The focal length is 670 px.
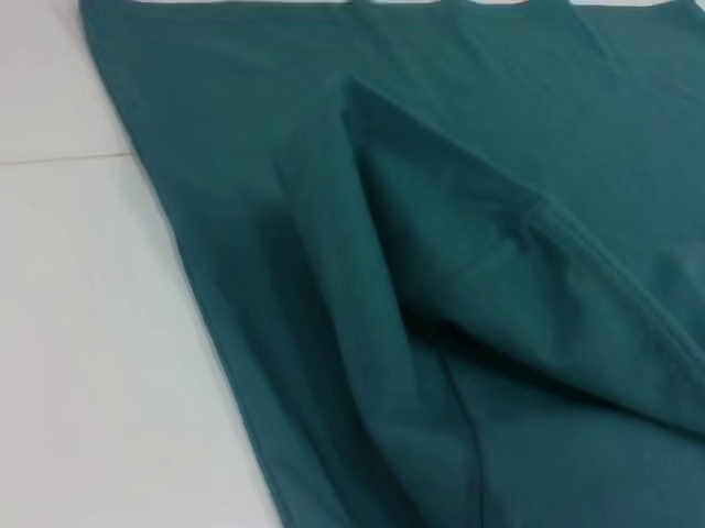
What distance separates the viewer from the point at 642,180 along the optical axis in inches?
15.27

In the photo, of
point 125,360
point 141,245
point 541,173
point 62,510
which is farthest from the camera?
point 541,173

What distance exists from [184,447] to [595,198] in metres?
0.257

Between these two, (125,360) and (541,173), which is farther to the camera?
(541,173)

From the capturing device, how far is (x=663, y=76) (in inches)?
19.64

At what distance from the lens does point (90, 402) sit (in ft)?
0.724

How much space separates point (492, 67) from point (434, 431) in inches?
11.69

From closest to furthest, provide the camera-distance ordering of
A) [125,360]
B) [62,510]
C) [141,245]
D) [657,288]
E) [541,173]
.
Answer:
[62,510], [125,360], [141,245], [657,288], [541,173]

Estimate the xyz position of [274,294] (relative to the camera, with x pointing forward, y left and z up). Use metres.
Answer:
(0.265, 0.028, -0.010)

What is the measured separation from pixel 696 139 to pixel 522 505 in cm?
32.2

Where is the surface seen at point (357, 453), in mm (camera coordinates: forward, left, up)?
(225, -4, -62)

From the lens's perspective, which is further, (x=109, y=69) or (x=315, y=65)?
(x=315, y=65)

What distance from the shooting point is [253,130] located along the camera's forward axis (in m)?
0.340

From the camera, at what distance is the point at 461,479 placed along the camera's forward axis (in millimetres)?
220

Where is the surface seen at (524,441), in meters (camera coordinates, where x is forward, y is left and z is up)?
(0.236, -0.063, -0.061)

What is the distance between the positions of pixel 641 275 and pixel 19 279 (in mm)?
273

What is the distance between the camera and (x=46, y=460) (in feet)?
0.669

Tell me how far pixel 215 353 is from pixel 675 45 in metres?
0.484

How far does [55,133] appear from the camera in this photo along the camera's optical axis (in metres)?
0.310

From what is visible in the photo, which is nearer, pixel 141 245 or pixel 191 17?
pixel 141 245

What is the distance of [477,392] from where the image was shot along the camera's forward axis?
24.8 centimetres

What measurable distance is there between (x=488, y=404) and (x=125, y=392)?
0.419ft

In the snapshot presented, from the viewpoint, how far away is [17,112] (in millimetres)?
314
